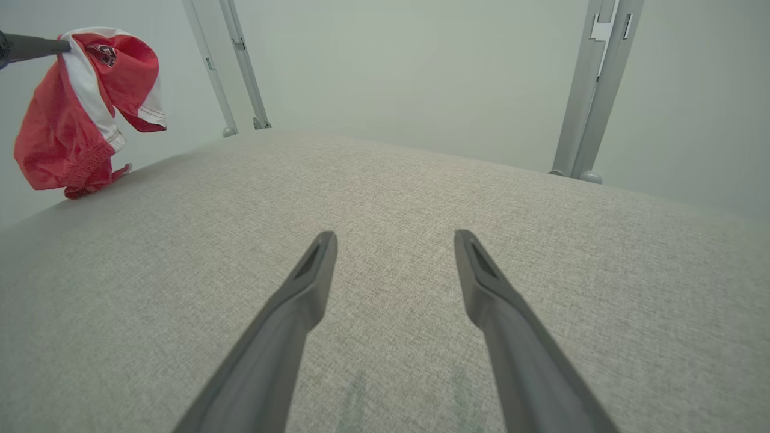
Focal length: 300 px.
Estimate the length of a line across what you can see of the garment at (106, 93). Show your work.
True size ≈ 21.0 cm
Edges: (65, 190), (132, 36)
Apparent size = √((132 - 65)² + (190 - 36)²) = 168 px
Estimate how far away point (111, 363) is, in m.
0.17
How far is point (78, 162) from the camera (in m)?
0.34
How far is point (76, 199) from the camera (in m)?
0.38
